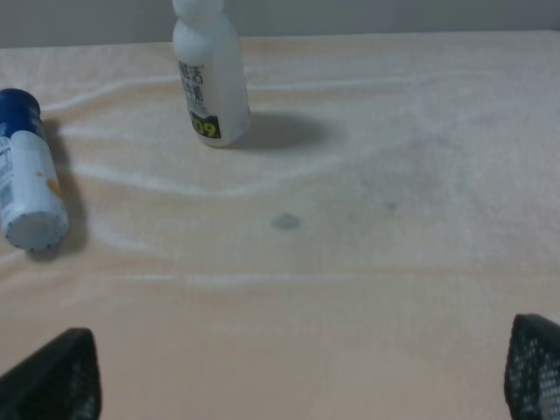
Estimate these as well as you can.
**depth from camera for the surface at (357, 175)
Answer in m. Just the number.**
0.493

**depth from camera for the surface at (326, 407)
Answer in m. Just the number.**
0.358

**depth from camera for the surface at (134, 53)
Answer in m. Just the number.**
0.638

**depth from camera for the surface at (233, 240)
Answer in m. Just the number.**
0.451

